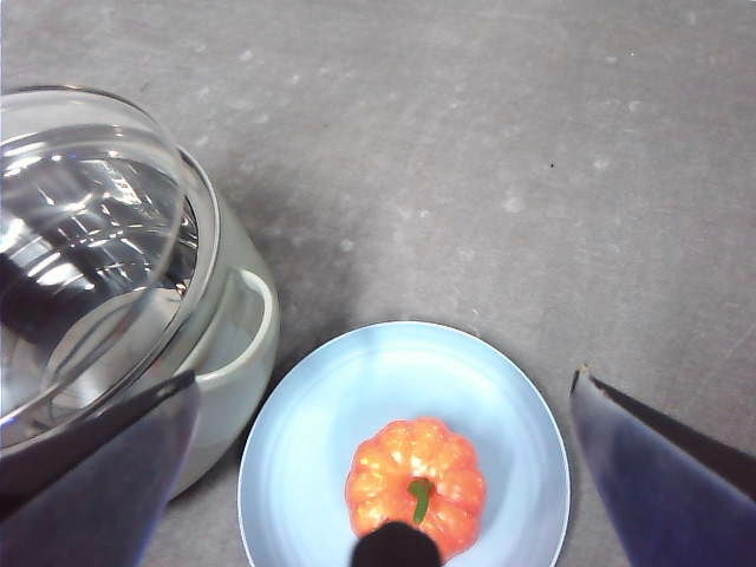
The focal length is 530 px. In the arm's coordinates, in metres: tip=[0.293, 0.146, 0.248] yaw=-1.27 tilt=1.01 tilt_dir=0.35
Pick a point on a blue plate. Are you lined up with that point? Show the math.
Blue plate: pixel (376, 375)
Where the gripper would land if it went straight down: (416, 557)
Offset right in the image: about -0.024 m
Offset up in the image: about 0.115 m
Image right, in the arm's axes = (cos(yaw), sin(yaw)) = (cos(-1.27), sin(-1.27)) = (0.296, -0.955)
Image up, in the arm's axes = (-sin(yaw), cos(yaw)) = (0.955, 0.296)
Move = offset right * image right + offset up * image up = -0.024 * (0.296, -0.955) + 0.115 * (0.955, 0.296) = (0.103, 0.057) m
Target = tip + move = (0.293, 0.146) + (0.103, 0.057) = (0.396, 0.203) m
Distance to move = sqrt(0.103^2 + 0.057^2) = 0.118 m
Lined up (within 0.02 m)? 0.118 >= 0.02, so no
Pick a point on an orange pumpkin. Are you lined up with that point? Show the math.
Orange pumpkin: pixel (416, 475)
Where the gripper would land if it went straight down: (416, 557)
Offset right in the image: about 0.003 m
Offset up in the image: about 0.030 m
Image right, in the arm's axes = (cos(yaw), sin(yaw)) = (cos(-1.27), sin(-1.27)) = (0.296, -0.955)
Image up, in the arm's axes = (-sin(yaw), cos(yaw)) = (0.955, 0.296)
Move = offset right * image right + offset up * image up = 0.003 * (0.296, -0.955) + 0.030 * (0.955, 0.296) = (0.030, 0.006) m
Target = tip + move = (0.293, 0.146) + (0.030, 0.006) = (0.323, 0.152) m
Distance to move = sqrt(0.030^2 + 0.006^2) = 0.031 m
Lined up (within 0.02 m)? 0.031 >= 0.02, so no
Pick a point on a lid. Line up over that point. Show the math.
Lid: pixel (98, 229)
Where the gripper would land if it went straight down: (416, 557)
Offset right in the image: about -0.222 m
Offset up in the image: about 0.205 m
Image right, in the arm's axes = (cos(yaw), sin(yaw)) = (cos(-1.27), sin(-1.27)) = (0.296, -0.955)
Image up, in the arm's axes = (-sin(yaw), cos(yaw)) = (0.955, 0.296)
Move = offset right * image right + offset up * image up = -0.222 * (0.296, -0.955) + 0.205 * (0.955, 0.296) = (0.130, 0.273) m
Target = tip + move = (0.293, 0.146) + (0.130, 0.273) = (0.423, 0.419) m
Distance to move = sqrt(0.130^2 + 0.273^2) = 0.302 m
Lined up before moving (within 0.02 m)? 0.302 >= 0.02, so no
